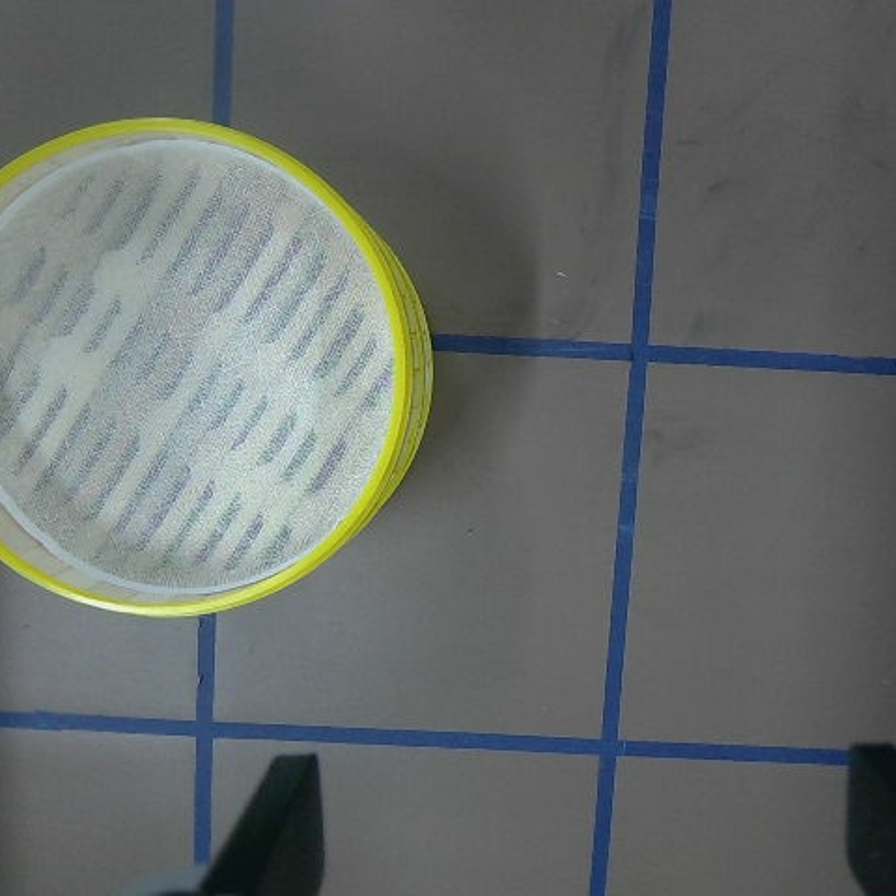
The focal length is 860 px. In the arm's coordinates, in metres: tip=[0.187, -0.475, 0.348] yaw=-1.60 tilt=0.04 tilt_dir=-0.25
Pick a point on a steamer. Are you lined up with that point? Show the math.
Steamer: at (165, 364)
Going straight down, the gripper lands at: (531, 516)
Gap right in the picture ≈ -0.174 m
Gap up in the picture ≈ 0.087 m
Picture right, in the arm's axes = (cos(yaw), sin(yaw)) = (cos(-1.60), sin(-1.60)) = (-0.029, -1.000)
Picture up, in the arm's axes = (-sin(yaw), cos(yaw)) = (1.000, -0.029)
Move = gap right × picture right + gap up × picture up = -0.174 × (-0.029, -1.000) + 0.087 × (1.000, -0.029) = (0.092, 0.171) m
Goal = tip + move = (0.187, -0.475) + (0.092, 0.171) = (0.279, -0.304) m
Distance to move = √(0.092² + 0.171²) = 0.194 m
Lined up (within 0.02 m)? 0.194 ≥ 0.02, so no
